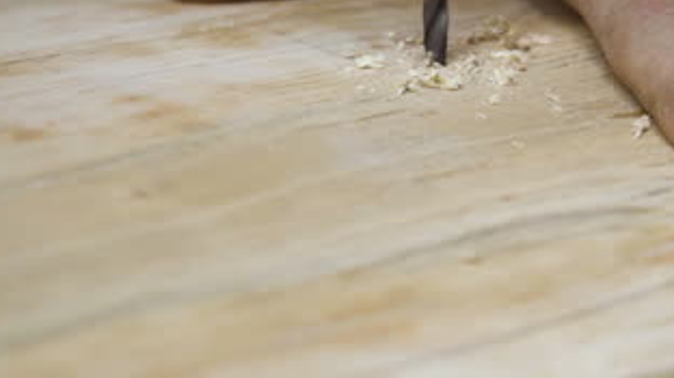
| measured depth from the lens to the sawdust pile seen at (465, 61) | 38.2 cm |
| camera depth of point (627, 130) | 35.1 cm |
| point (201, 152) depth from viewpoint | 33.0 cm |
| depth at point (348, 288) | 29.2 cm |
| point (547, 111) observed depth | 35.6 cm |
